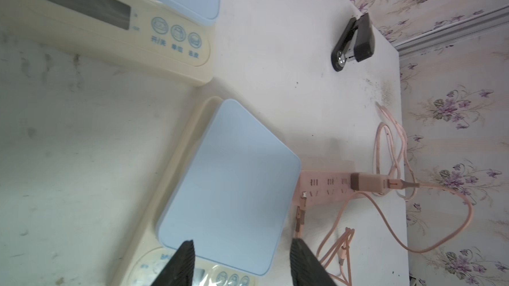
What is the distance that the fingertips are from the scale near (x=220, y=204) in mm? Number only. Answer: 72
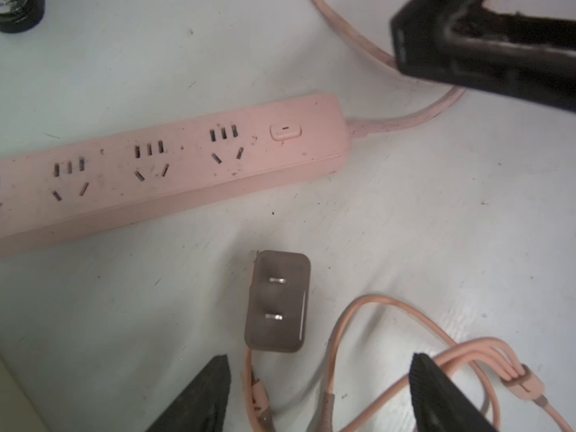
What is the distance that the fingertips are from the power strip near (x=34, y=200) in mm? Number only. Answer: 170
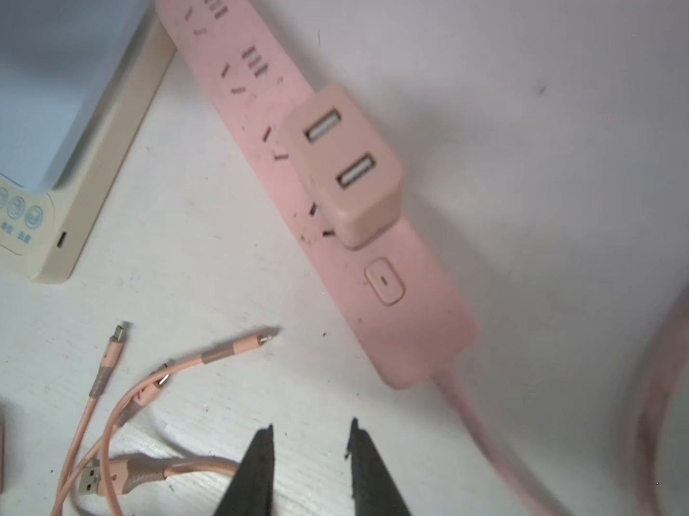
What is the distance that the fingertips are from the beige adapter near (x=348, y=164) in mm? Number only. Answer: 80
